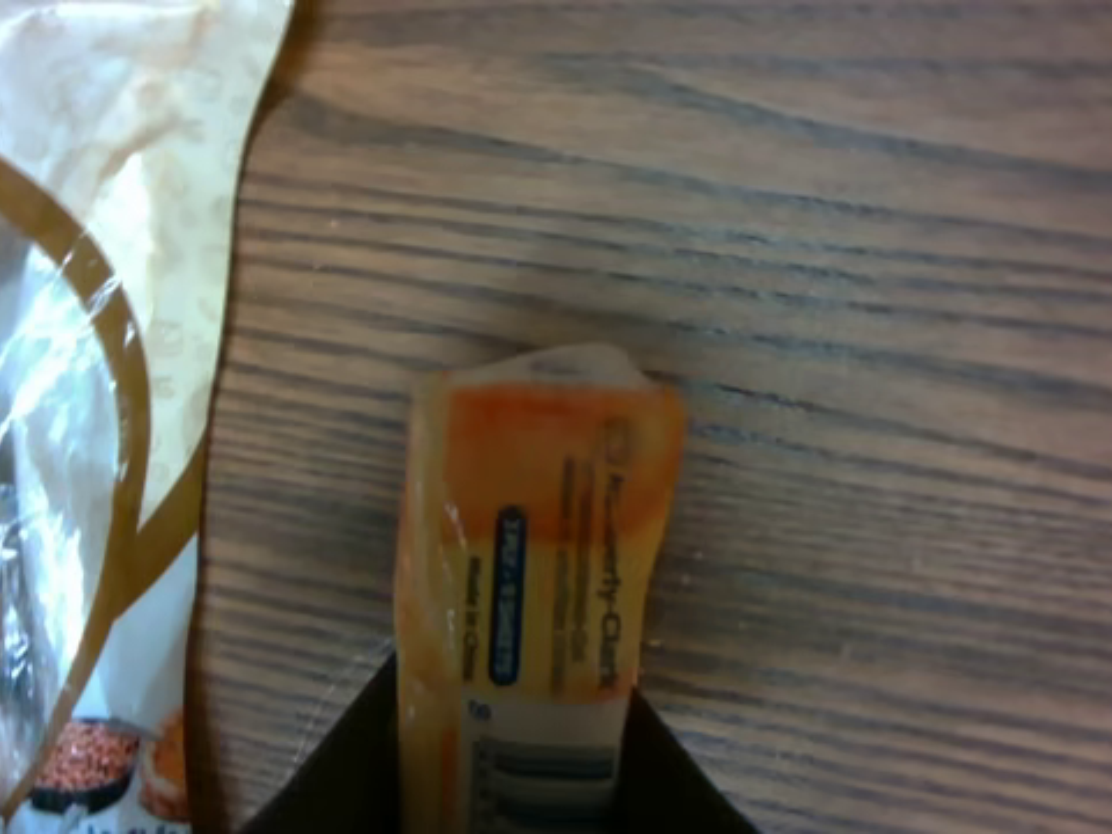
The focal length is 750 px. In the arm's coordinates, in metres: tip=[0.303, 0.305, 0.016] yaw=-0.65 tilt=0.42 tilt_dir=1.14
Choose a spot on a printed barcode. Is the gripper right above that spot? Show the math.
Printed barcode: pixel (540, 784)
Going straight down, the gripper lands at: (508, 690)
Gap right in the image ≈ 0.006 m
Gap up in the image ≈ 0.003 m
Image right, in the arm's axes = (cos(yaw), sin(yaw)) = (cos(-0.65), sin(-0.65)) = (0.796, -0.605)
Image up, in the arm's axes = (-sin(yaw), cos(yaw)) = (0.605, 0.796)
Move = gap right · image right + gap up · image up = 0.006 · (0.796, -0.605) + 0.003 · (0.605, 0.796) = (0.007, -0.001) m
Target = tip + move = (0.303, 0.305) + (0.007, -0.001) = (0.310, 0.304) m
Length of the move = √(0.007² + (-0.001)²) = 0.007 m
Lined up (within 0.02 m)? 0.007 < 0.02, so yes
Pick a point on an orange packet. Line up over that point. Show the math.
Orange packet: pixel (545, 432)
Going straight down, the gripper lands at: (508, 690)
Gap right in the image ≈ 0.006 m
Gap up in the image ≈ 0.033 m
Image right, in the arm's axes = (cos(yaw), sin(yaw)) = (cos(-0.65), sin(-0.65)) = (0.796, -0.605)
Image up, in the arm's axes = (-sin(yaw), cos(yaw)) = (0.605, 0.796)
Move = gap right · image right + gap up · image up = 0.006 · (0.796, -0.605) + 0.033 · (0.605, 0.796) = (0.025, 0.023) m
Target = tip + move = (0.303, 0.305) + (0.025, 0.023) = (0.328, 0.328) m
Length of the move = √(0.025² + 0.023²) = 0.034 m
Lined up before the move (within 0.02 m)? 0.034 ≥ 0.02, so no
